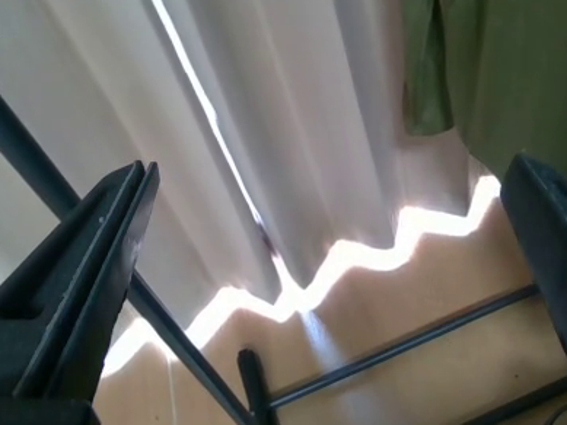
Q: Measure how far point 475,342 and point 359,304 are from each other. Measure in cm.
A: 21.5 centimeters
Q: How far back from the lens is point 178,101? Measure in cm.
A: 58.3 centimeters
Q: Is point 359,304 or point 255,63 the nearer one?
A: point 255,63
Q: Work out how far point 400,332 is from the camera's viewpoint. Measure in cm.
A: 85.0 centimeters
